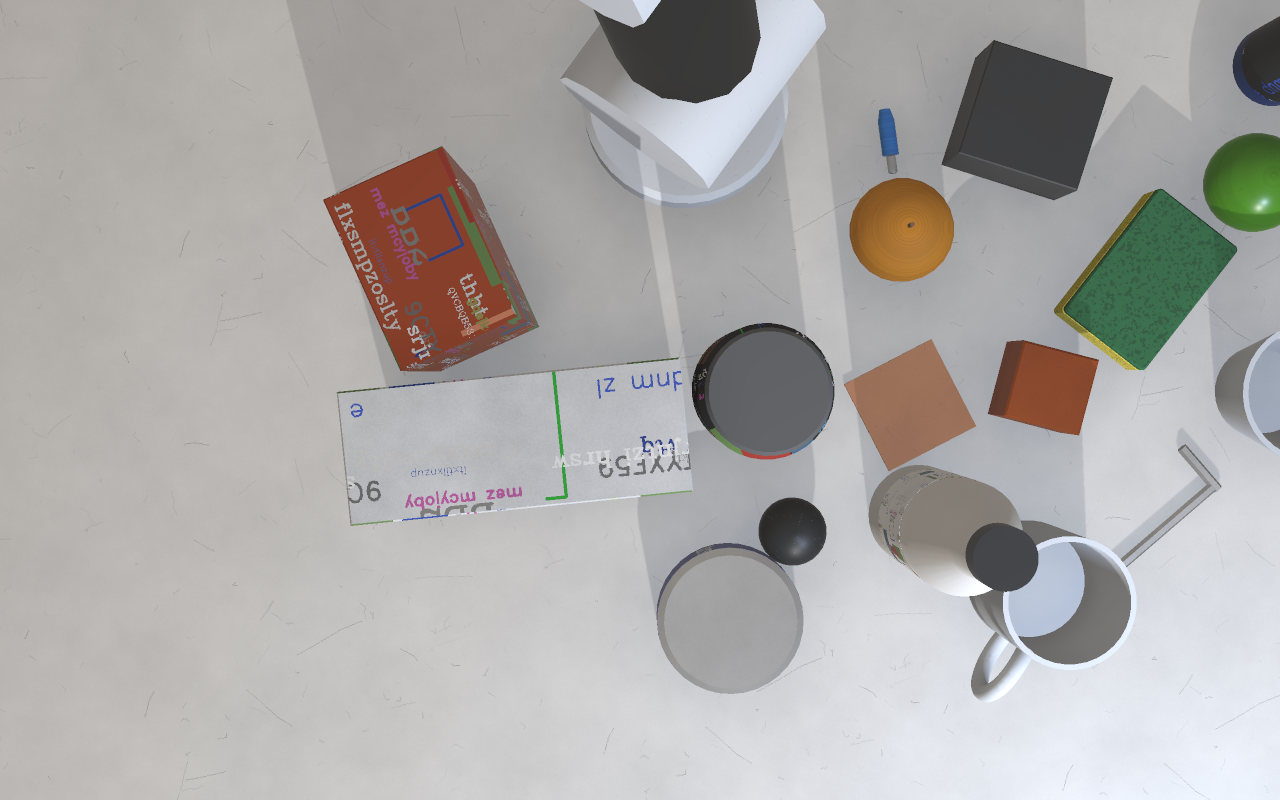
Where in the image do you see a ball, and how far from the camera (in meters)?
(1245, 182), 0.912 meters

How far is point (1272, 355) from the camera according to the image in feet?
3.158

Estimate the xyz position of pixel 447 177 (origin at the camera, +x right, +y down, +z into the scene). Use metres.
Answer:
(-0.096, -0.111, 0.805)

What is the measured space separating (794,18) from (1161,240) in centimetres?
29.8

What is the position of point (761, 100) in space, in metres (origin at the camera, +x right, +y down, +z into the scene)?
(0.059, -0.144, 0.780)

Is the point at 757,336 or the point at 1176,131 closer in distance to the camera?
the point at 757,336

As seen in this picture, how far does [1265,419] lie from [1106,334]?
4.58 inches

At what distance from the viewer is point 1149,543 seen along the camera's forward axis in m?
0.963

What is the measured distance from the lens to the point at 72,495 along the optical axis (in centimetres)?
96.8

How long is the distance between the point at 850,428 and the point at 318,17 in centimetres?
40.1

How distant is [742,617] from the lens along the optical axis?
93.4 centimetres

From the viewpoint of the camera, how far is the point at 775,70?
0.775 m

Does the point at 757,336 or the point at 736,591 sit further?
the point at 736,591

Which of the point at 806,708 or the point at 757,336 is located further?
the point at 806,708

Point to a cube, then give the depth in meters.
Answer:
[1043,387], 0.922 meters

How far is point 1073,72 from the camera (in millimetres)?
911

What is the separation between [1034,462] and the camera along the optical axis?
96.8 cm

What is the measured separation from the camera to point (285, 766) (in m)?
0.971

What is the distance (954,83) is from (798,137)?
3.87 inches
